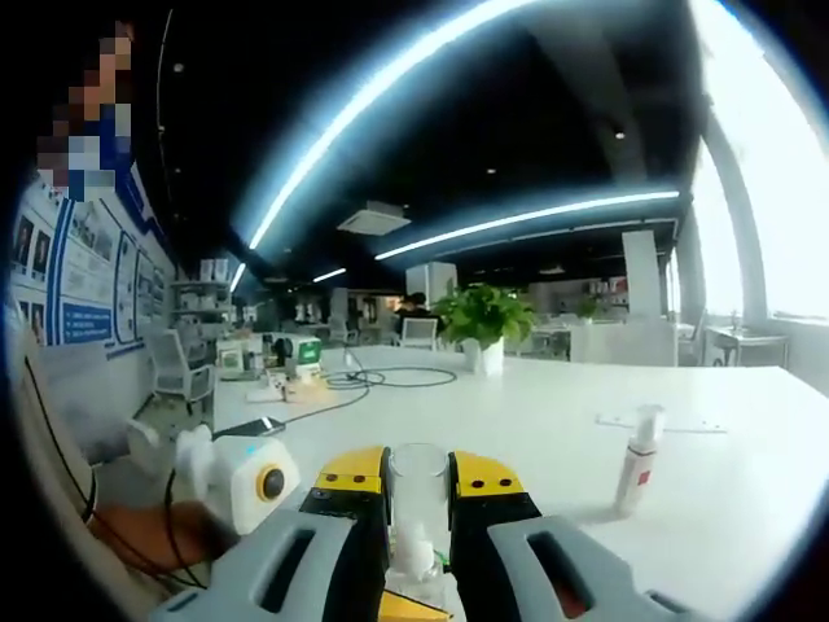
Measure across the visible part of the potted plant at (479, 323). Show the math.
True span ≈ 23.1 cm
Edges: (462, 347), (503, 290)
Span in the image = sqrt((503 - 462)^2 + (347 - 290)^2) = 70 px
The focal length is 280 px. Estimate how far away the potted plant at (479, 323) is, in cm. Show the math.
Distance from the camera = focal length * true span / span in the image = 280 * 23.1 / 70 = 92.4 cm
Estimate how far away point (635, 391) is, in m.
0.546
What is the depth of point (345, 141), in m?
2.165
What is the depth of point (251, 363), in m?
0.984
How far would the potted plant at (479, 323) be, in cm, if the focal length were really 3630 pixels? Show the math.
Distance from the camera = focal length * true span / span in the image = 3630 * 23.1 / 70 = 1197.9 cm
